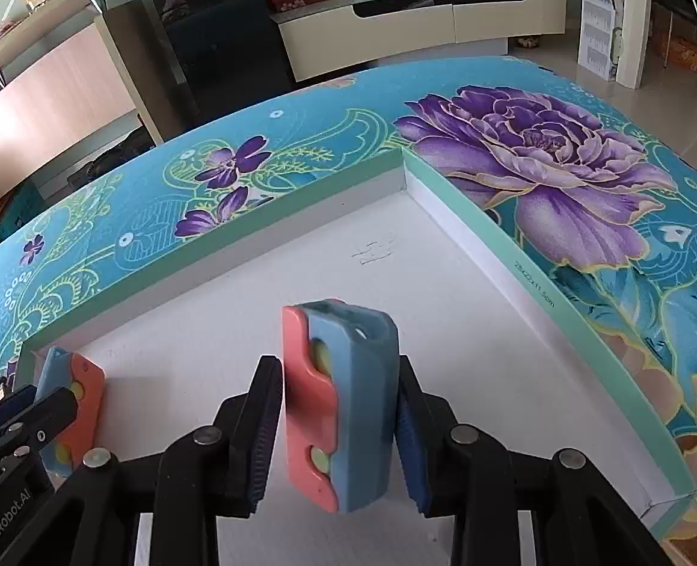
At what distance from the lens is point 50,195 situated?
1.328m

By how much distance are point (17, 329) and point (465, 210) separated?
1.194 feet

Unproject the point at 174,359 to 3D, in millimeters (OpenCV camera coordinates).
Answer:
(-95, 43, 183)

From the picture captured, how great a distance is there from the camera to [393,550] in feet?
0.367

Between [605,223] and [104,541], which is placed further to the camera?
[605,223]

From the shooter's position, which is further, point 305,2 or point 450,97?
point 305,2

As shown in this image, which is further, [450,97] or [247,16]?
[247,16]

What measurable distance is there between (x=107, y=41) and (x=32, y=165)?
88.7cm

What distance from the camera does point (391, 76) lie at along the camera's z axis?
32.3cm

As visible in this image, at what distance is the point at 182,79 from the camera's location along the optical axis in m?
1.181

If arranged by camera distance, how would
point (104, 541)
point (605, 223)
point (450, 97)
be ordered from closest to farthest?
1. point (104, 541)
2. point (605, 223)
3. point (450, 97)

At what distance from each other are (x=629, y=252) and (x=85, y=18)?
5.665 feet

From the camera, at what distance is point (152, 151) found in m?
0.334

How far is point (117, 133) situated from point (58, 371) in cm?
155.6

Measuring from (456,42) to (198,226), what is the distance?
1388mm

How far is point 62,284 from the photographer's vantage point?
245 millimetres

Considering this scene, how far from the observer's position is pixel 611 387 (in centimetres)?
11.3

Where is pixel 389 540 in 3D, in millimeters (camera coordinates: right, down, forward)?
(17, 97, 114)

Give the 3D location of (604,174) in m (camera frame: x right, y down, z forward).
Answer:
(0.176, -0.072, 0.200)

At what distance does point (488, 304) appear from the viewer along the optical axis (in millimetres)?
168

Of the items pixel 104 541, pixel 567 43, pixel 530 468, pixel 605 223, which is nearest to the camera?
pixel 104 541

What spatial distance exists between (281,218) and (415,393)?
14.1 centimetres

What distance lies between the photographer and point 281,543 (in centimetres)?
11.9
